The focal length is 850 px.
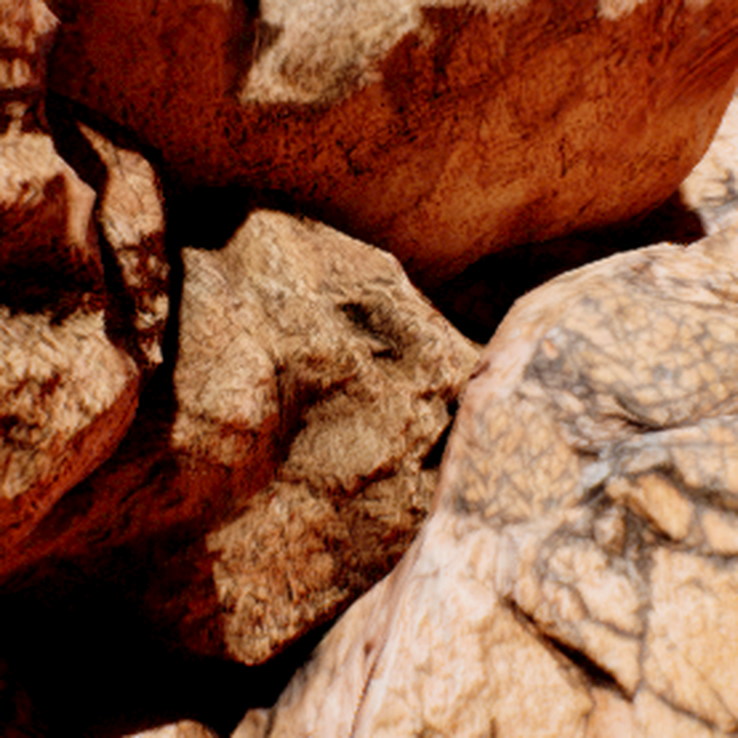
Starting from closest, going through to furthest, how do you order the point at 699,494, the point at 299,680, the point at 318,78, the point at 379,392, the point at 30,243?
the point at 30,243
the point at 699,494
the point at 318,78
the point at 379,392
the point at 299,680

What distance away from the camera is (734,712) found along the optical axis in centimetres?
772

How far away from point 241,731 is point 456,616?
5.59 meters

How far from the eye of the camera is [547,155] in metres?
10.7

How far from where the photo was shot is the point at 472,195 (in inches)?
439

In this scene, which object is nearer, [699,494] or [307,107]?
[699,494]

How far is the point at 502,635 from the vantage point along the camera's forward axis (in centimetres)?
828

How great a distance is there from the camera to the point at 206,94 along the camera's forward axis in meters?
8.95

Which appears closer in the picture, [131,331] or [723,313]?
[131,331]

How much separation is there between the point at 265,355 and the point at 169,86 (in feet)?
10.5

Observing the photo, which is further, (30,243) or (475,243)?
(475,243)

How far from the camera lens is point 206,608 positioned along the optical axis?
36.8 ft

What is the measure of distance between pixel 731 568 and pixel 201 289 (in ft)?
19.8

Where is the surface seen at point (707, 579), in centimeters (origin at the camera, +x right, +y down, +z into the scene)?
(299, 181, 813)

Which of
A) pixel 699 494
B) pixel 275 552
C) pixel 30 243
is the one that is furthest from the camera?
pixel 275 552

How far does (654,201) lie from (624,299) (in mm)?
3228

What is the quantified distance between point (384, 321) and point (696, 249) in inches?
182

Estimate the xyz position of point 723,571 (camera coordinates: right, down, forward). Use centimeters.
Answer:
(315, 174, 816)

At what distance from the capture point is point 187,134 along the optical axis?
936 centimetres

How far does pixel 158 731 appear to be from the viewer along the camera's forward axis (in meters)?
11.3

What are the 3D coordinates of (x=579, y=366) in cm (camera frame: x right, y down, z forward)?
(231, -10, 972)

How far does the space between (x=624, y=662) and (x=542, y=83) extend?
242 inches

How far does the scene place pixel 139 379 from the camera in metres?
8.49
